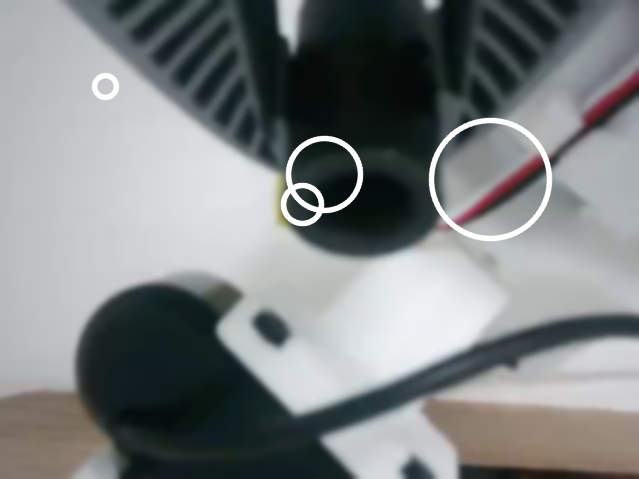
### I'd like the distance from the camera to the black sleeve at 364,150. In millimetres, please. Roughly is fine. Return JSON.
{"estimate_mm": 73}

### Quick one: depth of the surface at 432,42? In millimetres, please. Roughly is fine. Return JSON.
{"estimate_mm": 85}

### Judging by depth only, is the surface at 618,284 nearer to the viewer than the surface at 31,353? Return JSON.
{"estimate": true}

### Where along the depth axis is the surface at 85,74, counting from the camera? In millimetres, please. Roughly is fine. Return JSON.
{"estimate_mm": 367}

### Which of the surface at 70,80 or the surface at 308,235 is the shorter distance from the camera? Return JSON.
{"estimate": "surface at 308,235"}

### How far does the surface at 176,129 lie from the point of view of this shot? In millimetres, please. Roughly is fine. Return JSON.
{"estimate_mm": 340}

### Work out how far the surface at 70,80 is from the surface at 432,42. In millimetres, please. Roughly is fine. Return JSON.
{"estimate_mm": 379}

